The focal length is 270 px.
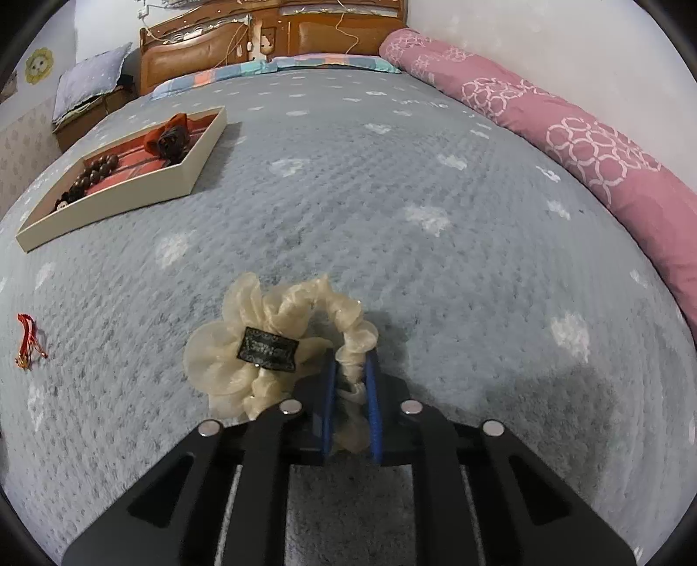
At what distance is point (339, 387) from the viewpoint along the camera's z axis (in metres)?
0.11

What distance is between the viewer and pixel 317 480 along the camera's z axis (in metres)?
0.09

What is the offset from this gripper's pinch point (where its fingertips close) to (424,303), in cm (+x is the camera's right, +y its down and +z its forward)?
(4.1, -2.6, 1.7)

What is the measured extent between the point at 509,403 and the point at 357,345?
8.3 centimetres

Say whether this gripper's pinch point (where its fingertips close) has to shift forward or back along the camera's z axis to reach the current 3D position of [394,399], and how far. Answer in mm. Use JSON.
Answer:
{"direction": "back", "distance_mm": 45}

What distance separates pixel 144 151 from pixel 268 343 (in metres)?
0.44

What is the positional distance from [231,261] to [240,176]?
0.389 feet

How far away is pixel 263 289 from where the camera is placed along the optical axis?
0.484 ft

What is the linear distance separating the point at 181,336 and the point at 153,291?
4.7 cm

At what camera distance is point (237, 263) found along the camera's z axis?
159 millimetres

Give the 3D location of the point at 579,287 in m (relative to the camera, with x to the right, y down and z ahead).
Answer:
(0.184, 0.001, 0.157)

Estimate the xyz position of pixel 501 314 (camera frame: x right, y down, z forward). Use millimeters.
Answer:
(90, 17, 141)

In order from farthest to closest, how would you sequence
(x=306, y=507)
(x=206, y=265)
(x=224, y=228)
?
(x=224, y=228), (x=206, y=265), (x=306, y=507)

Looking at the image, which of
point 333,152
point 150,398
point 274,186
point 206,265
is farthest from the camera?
point 333,152

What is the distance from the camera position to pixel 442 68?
2.262 ft

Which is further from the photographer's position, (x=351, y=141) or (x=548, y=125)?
(x=548, y=125)

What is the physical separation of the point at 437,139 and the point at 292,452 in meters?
0.39

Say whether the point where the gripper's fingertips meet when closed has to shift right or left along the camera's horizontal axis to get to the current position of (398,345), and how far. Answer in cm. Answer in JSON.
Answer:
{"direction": "right", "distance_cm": 2.3}

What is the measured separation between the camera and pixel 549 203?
0.787 feet

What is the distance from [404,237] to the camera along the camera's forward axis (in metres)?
0.18

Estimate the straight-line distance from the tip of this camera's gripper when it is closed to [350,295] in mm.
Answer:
36

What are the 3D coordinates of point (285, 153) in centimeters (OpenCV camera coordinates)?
(-7.0, -14.6, 26.5)

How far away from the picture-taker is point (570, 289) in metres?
0.15

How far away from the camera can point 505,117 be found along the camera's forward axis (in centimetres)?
47.0

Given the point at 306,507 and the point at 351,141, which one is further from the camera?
the point at 351,141

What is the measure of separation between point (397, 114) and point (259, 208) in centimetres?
35.4

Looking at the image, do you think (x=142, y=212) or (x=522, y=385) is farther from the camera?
(x=142, y=212)
